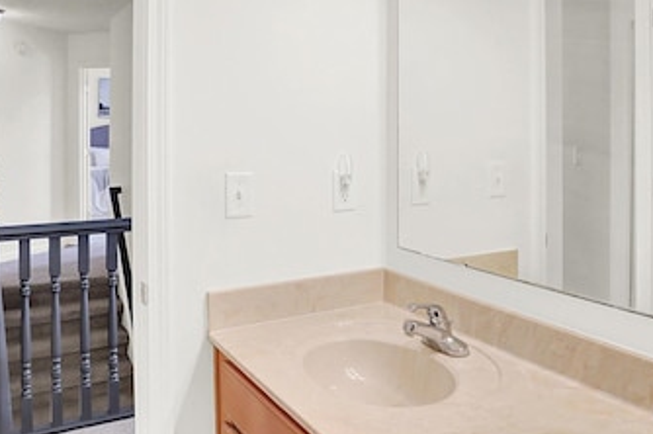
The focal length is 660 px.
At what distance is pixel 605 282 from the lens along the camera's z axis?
4.21 feet

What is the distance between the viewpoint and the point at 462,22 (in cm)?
168

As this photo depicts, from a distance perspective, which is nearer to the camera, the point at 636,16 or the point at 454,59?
the point at 636,16

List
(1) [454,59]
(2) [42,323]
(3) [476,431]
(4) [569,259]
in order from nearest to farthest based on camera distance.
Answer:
(3) [476,431]
(4) [569,259]
(1) [454,59]
(2) [42,323]

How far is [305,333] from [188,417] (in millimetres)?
368

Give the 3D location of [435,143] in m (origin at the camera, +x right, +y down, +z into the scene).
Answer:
(0.30, -0.20, 1.78)

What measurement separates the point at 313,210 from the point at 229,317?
1.19 ft

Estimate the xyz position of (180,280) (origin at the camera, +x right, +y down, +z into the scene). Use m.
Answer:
(-0.36, 0.15, 1.73)

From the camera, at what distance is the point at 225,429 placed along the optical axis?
67.8 inches

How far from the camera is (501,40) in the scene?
1.56 meters

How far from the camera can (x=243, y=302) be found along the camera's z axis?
1791mm

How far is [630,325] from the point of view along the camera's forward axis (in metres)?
1.23

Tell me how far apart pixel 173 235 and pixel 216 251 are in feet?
0.39

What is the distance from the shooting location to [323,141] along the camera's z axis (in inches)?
73.6

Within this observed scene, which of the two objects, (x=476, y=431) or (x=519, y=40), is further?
(x=519, y=40)

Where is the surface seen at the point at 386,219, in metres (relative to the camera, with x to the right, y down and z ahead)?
(0.18, 0.01, 1.98)

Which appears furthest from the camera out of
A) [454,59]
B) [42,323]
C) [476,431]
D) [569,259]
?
[42,323]

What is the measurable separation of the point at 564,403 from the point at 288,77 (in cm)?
107

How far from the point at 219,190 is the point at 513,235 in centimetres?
75

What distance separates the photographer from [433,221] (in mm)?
1793

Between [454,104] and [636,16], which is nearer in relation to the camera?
[636,16]

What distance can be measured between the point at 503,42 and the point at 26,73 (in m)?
6.64

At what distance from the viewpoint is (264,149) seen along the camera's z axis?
1.78 m
